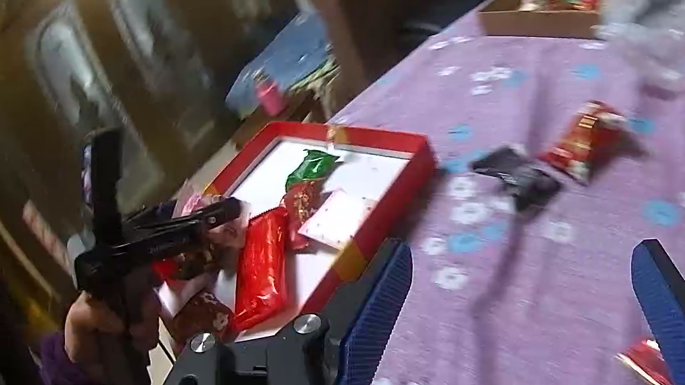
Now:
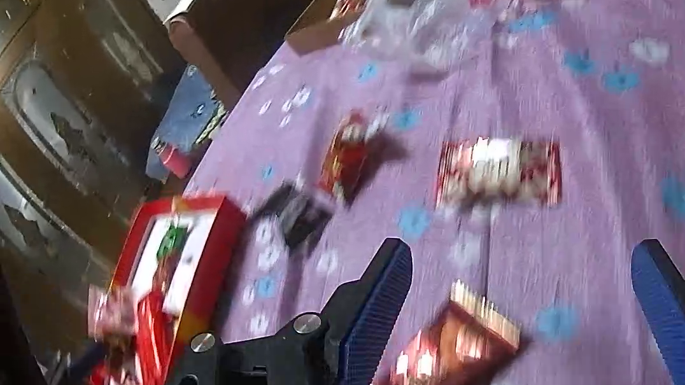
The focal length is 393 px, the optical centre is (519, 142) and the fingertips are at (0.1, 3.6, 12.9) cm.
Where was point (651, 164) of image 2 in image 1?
out of view
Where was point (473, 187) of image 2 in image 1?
out of view
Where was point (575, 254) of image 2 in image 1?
out of view
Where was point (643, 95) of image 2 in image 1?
out of view
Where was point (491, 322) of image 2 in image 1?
out of view
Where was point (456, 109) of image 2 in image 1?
out of view
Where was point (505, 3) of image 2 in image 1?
out of view
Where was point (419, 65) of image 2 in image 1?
[656, 81]
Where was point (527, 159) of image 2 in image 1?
out of view
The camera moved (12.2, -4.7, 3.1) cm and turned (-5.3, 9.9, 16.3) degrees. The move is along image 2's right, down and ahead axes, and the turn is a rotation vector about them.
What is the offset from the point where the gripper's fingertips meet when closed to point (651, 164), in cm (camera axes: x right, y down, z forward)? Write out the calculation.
Match in image 1: out of view, so can't triangulate
Depth by eye ≈ 19.9 cm
Right of the camera ≈ 7.0 cm
Down from the camera ≈ 1.2 cm
From the fingertips = (right, down, depth) - fingertips = (7.0, 1.2, 19.9) - (0.1, 3.6, 12.9) = (6.9, -2.4, 7.0) cm
Would closing now pinch that exact spot? no
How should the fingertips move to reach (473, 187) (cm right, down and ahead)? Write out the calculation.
Match in image 1: out of view, so can't triangulate
Depth by eye ≈ 21.2 cm
Right of the camera = (x - centre x) · depth / focal length = (473 - 519) · 21.2 / 393 = -2.5 cm
Down from the camera = (y - centre y) · depth / focal length = (187 - 142) · 21.2 / 393 = 2.4 cm
From the fingertips = (right, down, depth) - fingertips = (-2.5, 2.4, 21.2) - (0.1, 3.6, 12.9) = (-2.6, -1.2, 8.3) cm
Would closing now pinch that exact spot? no
